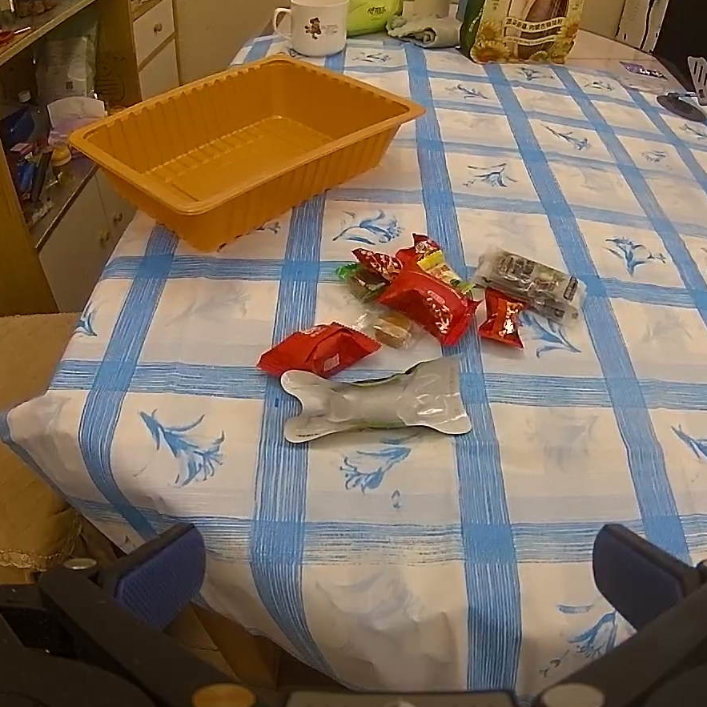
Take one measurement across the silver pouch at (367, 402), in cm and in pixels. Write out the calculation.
Real size: about 10.2 cm
Opposite edges: (301, 408), (461, 395)
Apparent size = sqrt((461 - 301)^2 + (408 - 395)^2) = 161 px
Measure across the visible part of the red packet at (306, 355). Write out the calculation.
Real size: about 7.8 cm
Opposite edges: (260, 369), (372, 337)
Apparent size = sqrt((372 - 260)^2 + (369 - 337)^2) = 116 px
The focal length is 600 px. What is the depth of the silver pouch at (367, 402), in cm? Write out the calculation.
Distance = focal length * real size / apparent size = 600 * 10.2 / 161 = 38.0 cm
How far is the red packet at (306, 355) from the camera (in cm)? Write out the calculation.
Distance = focal length * real size / apparent size = 600 * 7.8 / 116 = 40.3 cm
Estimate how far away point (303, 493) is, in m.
0.34
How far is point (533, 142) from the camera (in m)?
0.64
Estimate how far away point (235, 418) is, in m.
0.36
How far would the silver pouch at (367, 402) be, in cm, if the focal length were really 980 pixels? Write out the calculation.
Distance = focal length * real size / apparent size = 980 * 10.2 / 161 = 62.1 cm
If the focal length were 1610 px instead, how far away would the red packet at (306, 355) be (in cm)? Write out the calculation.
Distance = focal length * real size / apparent size = 1610 * 7.8 / 116 = 108.3 cm
